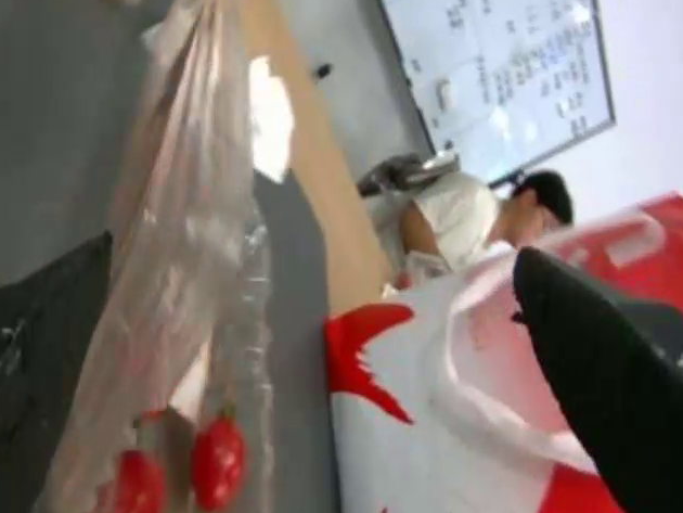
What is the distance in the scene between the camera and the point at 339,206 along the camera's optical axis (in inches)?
26.87

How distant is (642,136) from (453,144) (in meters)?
1.014

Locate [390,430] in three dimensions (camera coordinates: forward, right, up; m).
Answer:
(0.366, 0.032, -0.089)

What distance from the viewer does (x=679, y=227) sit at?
1.018 ft

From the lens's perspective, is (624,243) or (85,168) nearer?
(85,168)

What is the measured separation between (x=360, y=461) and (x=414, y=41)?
112.21 inches

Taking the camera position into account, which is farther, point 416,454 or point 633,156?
point 633,156

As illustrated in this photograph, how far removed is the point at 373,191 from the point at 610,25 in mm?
1497

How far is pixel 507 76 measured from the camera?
3.112 m

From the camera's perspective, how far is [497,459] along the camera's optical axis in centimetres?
31.3

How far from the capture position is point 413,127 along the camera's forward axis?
356.5 centimetres

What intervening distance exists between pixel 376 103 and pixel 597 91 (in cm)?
123.8

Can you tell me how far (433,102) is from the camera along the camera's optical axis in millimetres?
3212

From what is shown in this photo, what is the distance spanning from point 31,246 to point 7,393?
11.9cm

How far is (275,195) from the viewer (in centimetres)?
44.8

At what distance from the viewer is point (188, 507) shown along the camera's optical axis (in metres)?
0.213

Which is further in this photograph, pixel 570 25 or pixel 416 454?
pixel 570 25

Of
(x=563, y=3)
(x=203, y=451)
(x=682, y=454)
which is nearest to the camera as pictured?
(x=682, y=454)

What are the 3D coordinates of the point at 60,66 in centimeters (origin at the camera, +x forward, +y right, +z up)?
(21.7, -12.4, 6.3)

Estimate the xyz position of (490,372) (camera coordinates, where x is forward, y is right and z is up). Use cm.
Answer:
(31.9, 8.5, -5.1)

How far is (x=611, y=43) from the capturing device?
2.954 m

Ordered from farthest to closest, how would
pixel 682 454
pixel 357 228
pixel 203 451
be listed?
pixel 357 228, pixel 203 451, pixel 682 454

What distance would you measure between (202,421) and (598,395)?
0.576 feet
